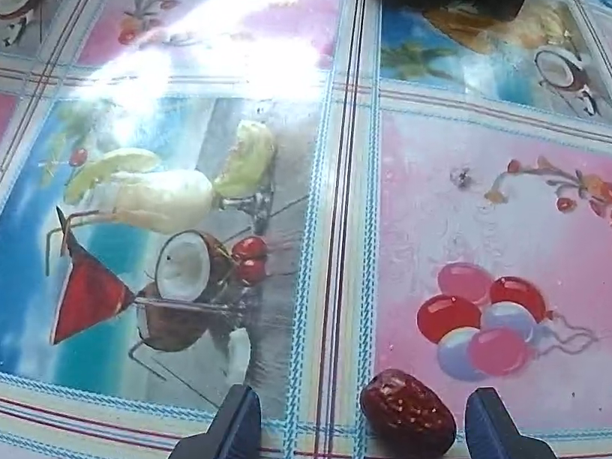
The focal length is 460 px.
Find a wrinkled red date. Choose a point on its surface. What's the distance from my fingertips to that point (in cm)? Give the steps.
Where the fingertips would meet: at (361, 408), depth ≈ 13.1 cm
Wrinkled red date: at (398, 406), depth ≈ 11.7 cm
Forward = object depth - fingertip depth = 11.7 - 13.1 = -1.4 cm
Right of the fingertips ≈ 1.0 cm
Down from the fingertips ≈ -0.4 cm
Total distance = sqrt(forward^2 + right^2 + down^2) = sqrt((-1.4)^2 + 1.0^2 + (-0.4)^2) = 1.8 cm
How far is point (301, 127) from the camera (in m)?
0.172
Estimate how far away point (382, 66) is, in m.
0.193
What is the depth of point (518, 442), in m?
0.094
